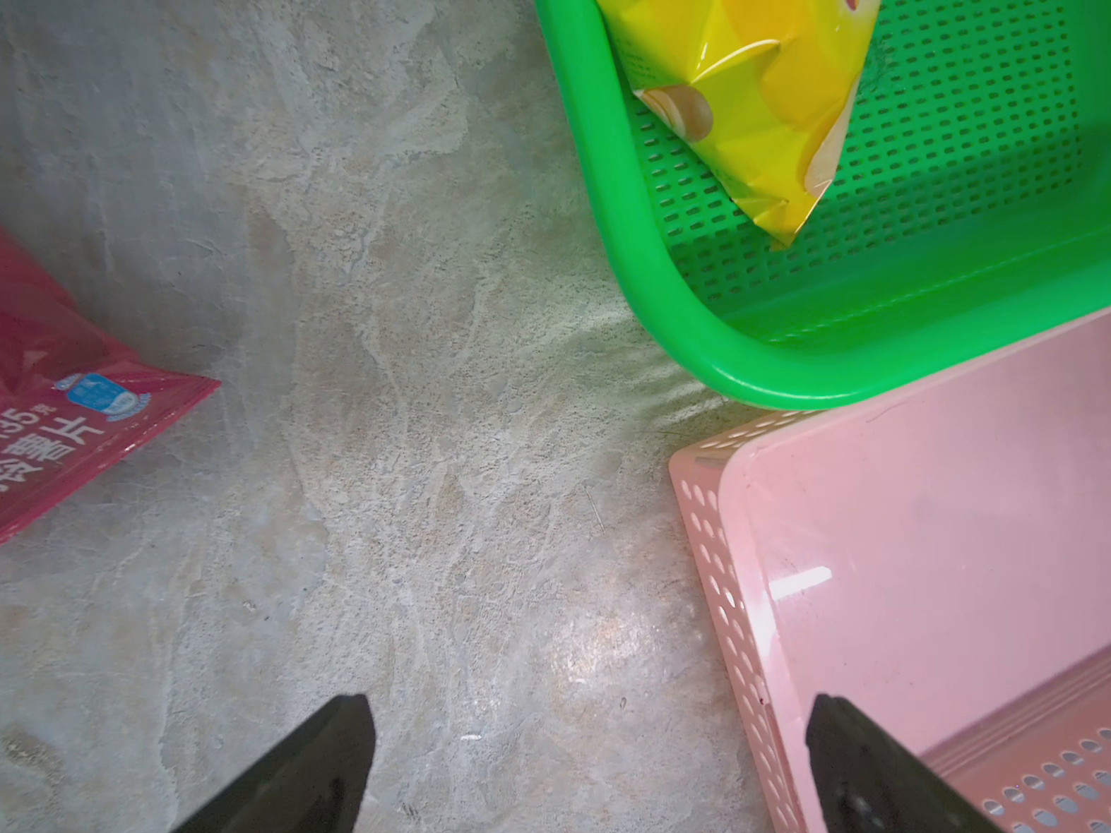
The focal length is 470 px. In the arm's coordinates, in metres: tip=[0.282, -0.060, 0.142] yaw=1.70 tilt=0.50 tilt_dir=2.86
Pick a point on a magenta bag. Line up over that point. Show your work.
Magenta bag: at (47, 398)
Where the gripper would land: (534, 551)
Offset right in the picture ≈ -0.143 m
Offset up in the picture ≈ 0.062 m
Picture right, in the arm's axes = (cos(yaw), sin(yaw)) = (cos(1.70), sin(1.70)) = (-0.129, 0.992)
Picture up, in the arm's axes = (-sin(yaw), cos(yaw)) = (-0.992, -0.129)
Move = offset right × picture right + offset up × picture up = -0.143 × (-0.129, 0.992) + 0.062 × (-0.992, -0.129) = (-0.043, -0.150) m
Goal = tip + move = (0.282, -0.060) + (-0.043, -0.150) = (0.239, -0.210) m
Length of the move = √((-0.043)² + (-0.150)²) = 0.156 m
Lined up before moving (within 0.02 m)? 0.156 ≥ 0.02, so no
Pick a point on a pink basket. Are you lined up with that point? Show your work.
Pink basket: at (994, 551)
Where the gripper would land: (534, 551)
Offset right in the picture ≈ 0.266 m
Offset up in the picture ≈ -0.012 m
Picture right, in the arm's axes = (cos(yaw), sin(yaw)) = (cos(1.70), sin(1.70)) = (-0.129, 0.992)
Picture up, in the arm's axes = (-sin(yaw), cos(yaw)) = (-0.992, -0.129)
Move = offset right × picture right + offset up × picture up = 0.266 × (-0.129, 0.992) + (-0.012) × (-0.992, -0.129) = (-0.022, 0.265) m
Goal = tip + move = (0.282, -0.060) + (-0.022, 0.265) = (0.260, 0.205) m
Length of the move = √((-0.022)² + 0.265²) = 0.266 m
Lined up (within 0.02 m)? 0.266 ≥ 0.02, so no
